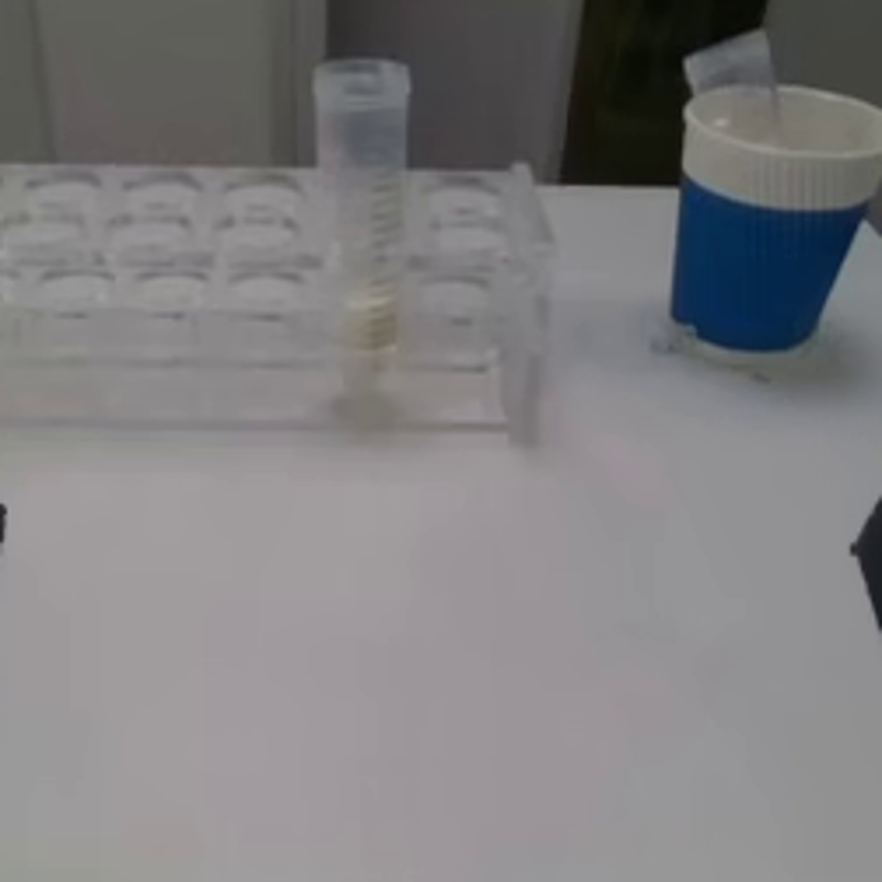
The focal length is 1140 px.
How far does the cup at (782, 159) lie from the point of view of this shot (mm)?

about 397 millimetres

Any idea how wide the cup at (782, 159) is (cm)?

about 6.3 centimetres

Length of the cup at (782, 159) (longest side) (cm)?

about 10.0 centimetres

